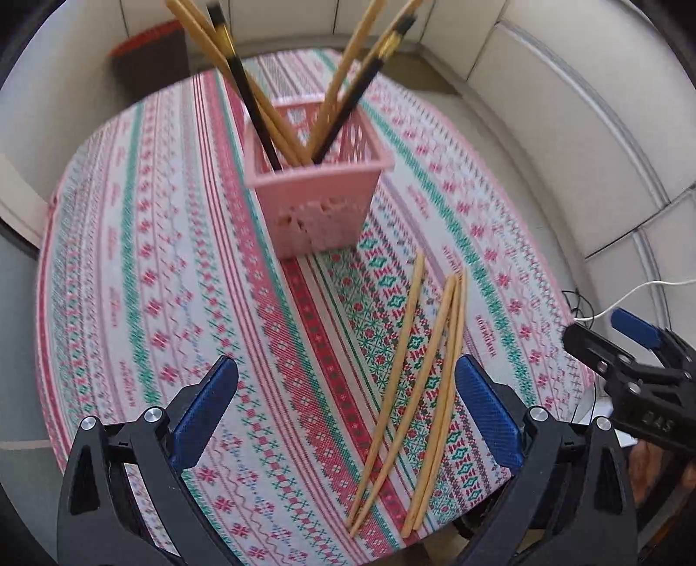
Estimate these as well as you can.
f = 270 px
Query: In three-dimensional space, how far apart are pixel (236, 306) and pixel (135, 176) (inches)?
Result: 8.4
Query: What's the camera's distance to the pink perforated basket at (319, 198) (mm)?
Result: 143
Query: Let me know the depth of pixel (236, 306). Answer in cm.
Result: 19.4
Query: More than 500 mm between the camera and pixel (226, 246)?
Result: No
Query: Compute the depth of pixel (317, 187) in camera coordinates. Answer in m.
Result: 0.132
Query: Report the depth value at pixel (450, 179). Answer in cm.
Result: 26.7
